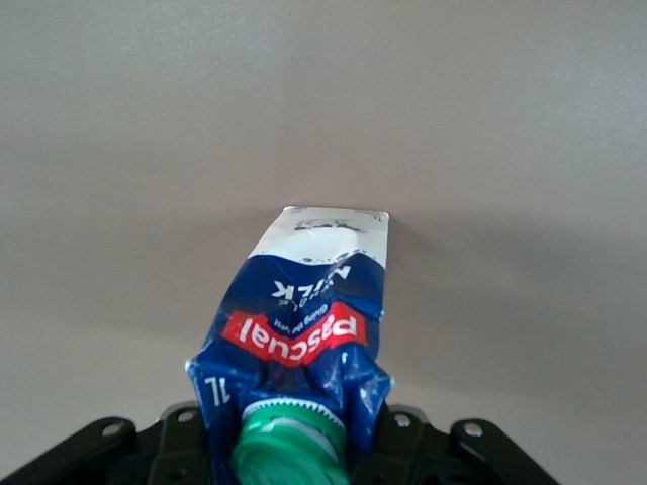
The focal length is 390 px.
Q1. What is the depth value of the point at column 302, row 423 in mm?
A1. Approximately 101 mm.

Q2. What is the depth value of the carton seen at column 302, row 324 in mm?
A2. Approximately 129 mm.

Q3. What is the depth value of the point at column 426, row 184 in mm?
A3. Approximately 262 mm.

